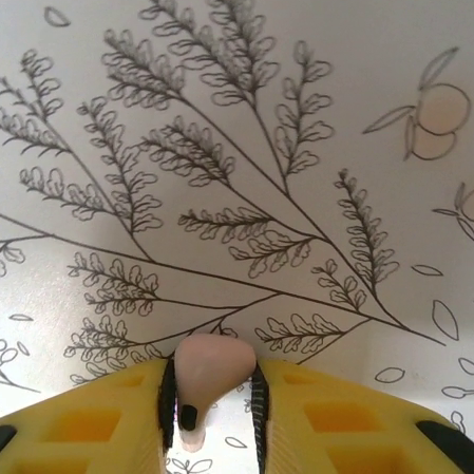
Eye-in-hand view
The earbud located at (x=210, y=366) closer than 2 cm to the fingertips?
Yes.
